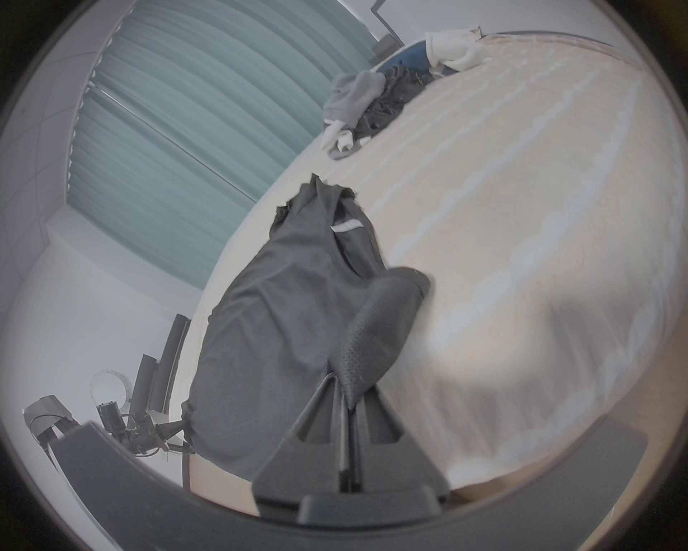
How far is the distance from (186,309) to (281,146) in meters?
2.299

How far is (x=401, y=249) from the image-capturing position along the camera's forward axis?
0.149 metres

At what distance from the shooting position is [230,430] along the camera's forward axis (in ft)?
0.593

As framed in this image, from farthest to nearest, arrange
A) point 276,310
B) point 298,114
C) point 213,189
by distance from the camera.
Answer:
point 213,189 → point 298,114 → point 276,310

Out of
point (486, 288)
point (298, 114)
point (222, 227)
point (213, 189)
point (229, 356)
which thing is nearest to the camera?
point (486, 288)

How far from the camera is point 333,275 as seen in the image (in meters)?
0.184

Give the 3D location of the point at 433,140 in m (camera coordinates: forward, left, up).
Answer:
(0.190, -0.113, 0.171)

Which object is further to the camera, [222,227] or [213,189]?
[222,227]

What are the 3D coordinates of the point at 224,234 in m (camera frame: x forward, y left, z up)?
(1.810, 1.317, 0.454)

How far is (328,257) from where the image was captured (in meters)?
0.208

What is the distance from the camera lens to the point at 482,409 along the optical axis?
2.53 inches

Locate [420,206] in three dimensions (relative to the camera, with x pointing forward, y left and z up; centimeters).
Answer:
(15.5, -7.0, 6.2)

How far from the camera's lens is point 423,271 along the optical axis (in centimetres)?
12.5

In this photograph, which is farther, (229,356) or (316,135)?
(316,135)

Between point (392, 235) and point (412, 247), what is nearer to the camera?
point (412, 247)

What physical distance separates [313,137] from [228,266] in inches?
49.25

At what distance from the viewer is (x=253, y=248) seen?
52.4cm

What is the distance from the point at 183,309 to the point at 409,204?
2.876m

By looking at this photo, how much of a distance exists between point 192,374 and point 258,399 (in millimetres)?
492

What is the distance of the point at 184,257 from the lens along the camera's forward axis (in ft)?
6.169

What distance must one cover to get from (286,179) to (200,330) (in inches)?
30.59

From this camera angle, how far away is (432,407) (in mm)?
81

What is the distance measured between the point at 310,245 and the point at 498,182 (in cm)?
22.4
